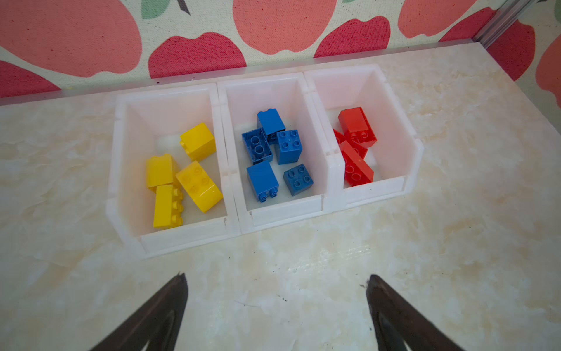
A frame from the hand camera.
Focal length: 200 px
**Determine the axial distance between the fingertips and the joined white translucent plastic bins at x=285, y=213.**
13.3 centimetres

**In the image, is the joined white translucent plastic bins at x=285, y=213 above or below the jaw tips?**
Above

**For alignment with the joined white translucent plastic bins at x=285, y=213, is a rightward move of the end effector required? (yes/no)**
Yes

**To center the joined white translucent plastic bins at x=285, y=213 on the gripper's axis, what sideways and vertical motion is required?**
Right by 1.3 centimetres, down by 6.3 centimetres

